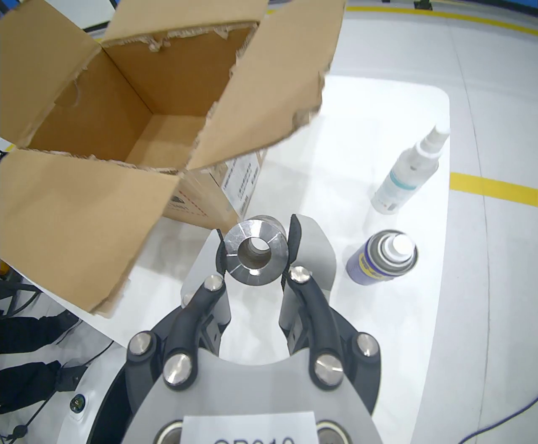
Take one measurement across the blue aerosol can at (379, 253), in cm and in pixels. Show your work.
Real size ≈ 4.4 cm
Edge pixels: (373, 235), (389, 280)
Size in pixels = sqrt((389 - 373)^2 + (280 - 235)^2) = 48 px
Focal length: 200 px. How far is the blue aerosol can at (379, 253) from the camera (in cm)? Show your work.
Distance = focal length * real size / size in pixels = 200 * 4.4 / 48 = 18.3 cm
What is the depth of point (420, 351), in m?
0.23
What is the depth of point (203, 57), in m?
0.31
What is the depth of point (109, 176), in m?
0.18
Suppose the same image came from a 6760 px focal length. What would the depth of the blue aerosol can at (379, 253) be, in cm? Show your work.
Distance = focal length * real size / size in pixels = 6760 * 4.4 / 48 = 619.7 cm
